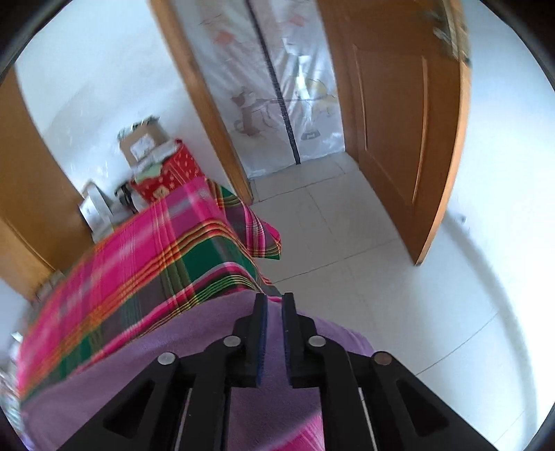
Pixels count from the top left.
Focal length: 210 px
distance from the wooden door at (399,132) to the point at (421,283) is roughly 62.4 centimeters
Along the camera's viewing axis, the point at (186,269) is 18.5 centimeters out.
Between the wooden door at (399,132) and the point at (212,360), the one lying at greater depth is the wooden door at (399,132).
